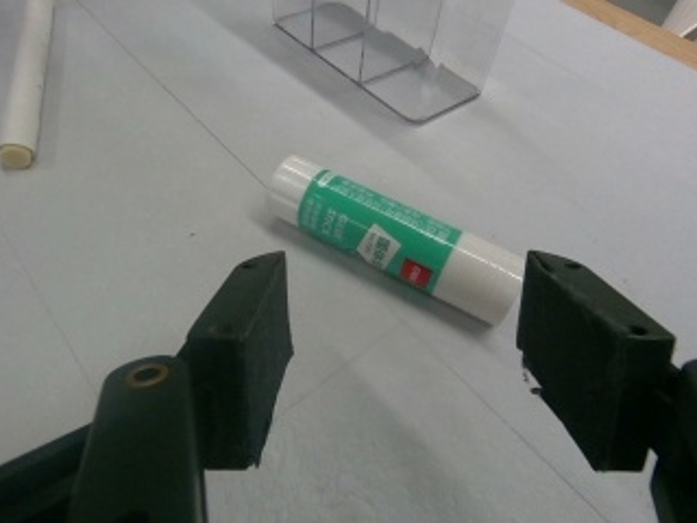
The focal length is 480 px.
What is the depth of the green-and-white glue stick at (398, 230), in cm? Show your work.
Actual size ≈ 2.5 cm
Opposite edges: (379, 270), (409, 208)
Apparent size = √((409 - 379)² + (270 - 208)²) = 69 px
Depth = focal length · actual size / apparent size = 480 · 2.5 / 69 = 17.4 cm
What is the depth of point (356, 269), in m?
0.18
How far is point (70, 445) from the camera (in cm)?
6.2
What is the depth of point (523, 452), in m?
0.15
